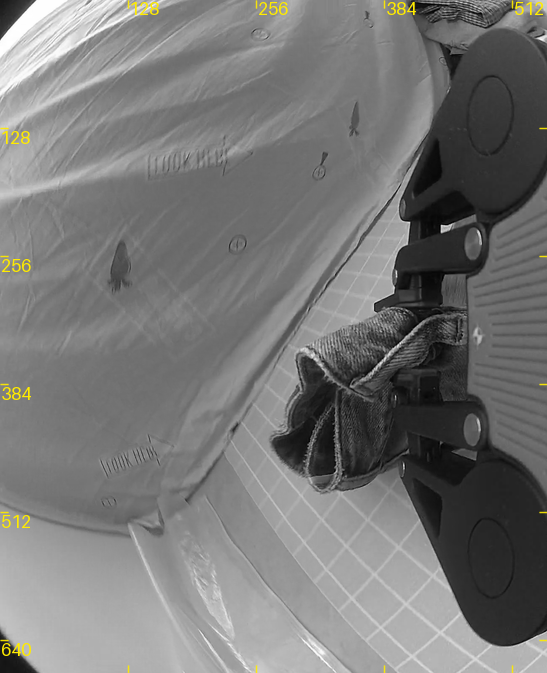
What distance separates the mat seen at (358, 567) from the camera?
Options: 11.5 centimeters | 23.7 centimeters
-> 23.7 centimeters
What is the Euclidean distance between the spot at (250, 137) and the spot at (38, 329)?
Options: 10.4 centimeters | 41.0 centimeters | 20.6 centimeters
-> 41.0 centimeters
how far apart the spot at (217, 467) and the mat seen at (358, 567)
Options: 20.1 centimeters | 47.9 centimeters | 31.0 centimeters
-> 31.0 centimeters
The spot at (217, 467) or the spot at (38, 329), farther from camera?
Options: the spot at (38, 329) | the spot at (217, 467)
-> the spot at (217, 467)
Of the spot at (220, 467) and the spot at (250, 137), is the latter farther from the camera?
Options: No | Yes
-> No
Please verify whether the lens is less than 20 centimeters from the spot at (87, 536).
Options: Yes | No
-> No
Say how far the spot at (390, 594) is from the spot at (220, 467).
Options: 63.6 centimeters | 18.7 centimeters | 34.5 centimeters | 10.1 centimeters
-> 34.5 centimeters
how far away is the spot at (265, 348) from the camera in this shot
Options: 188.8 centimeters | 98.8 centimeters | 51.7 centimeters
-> 51.7 centimeters
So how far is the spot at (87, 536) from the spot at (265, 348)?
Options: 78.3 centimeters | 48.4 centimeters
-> 48.4 centimeters
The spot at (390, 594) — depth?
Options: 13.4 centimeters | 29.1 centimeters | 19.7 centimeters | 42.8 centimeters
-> 19.7 centimeters
